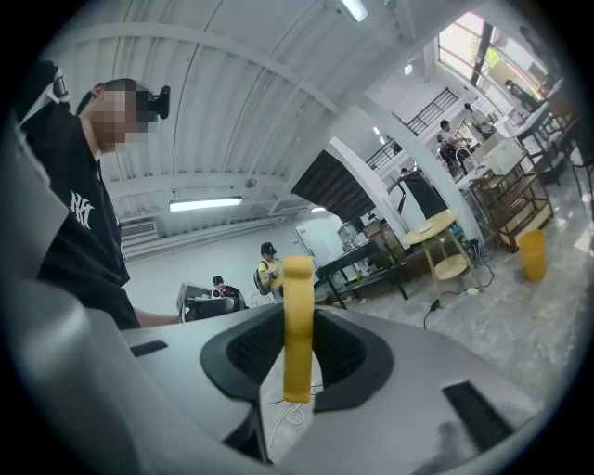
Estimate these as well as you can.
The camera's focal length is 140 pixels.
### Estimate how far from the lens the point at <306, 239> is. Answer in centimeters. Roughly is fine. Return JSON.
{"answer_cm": 469}

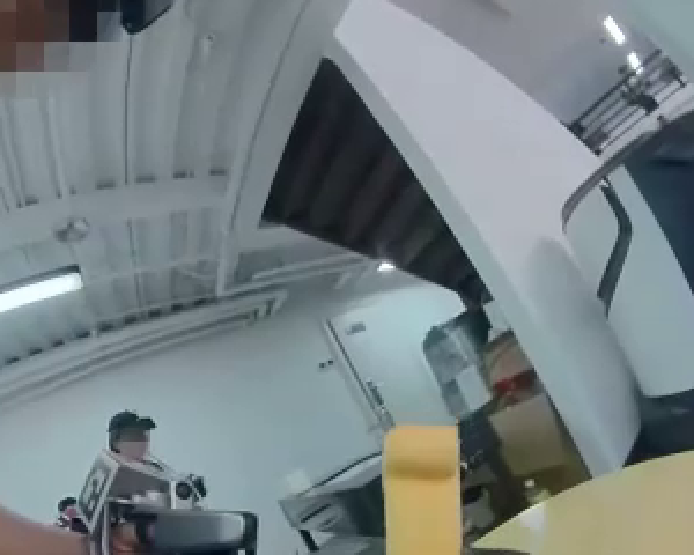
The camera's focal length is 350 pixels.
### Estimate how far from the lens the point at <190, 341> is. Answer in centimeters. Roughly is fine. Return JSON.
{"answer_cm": 336}

